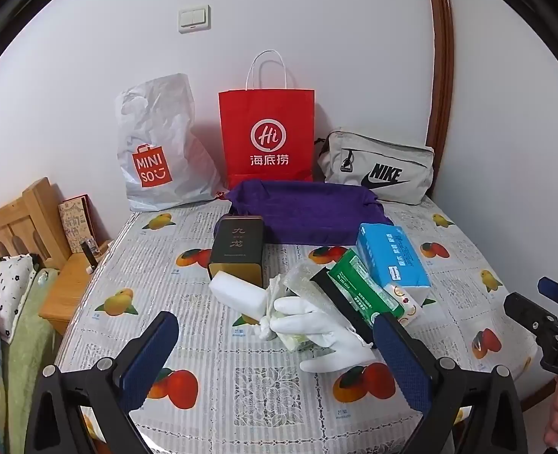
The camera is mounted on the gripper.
Range to point <379, 323> (metres)? Answer: 0.097 meters
Please report the distance between the lens and point <134, 176>. [metres] Answer: 0.482 meters
What's the spatial distance between point <475, 291> and point <134, 176> (metres)? Answer: 0.801 meters
Which of point <162, 125> or point <448, 326> is the shorter distance from the camera? Answer: Point <448, 326>
What depth would a depth sensor at the camera report for point <121, 223> (metres)? Answer: 0.730 meters
How far is point <475, 291> from me, looking through this camera (metres)? Answer: 0.331 meters
Point <338, 193> is how far from the camera (metres)? Answer: 0.593 meters
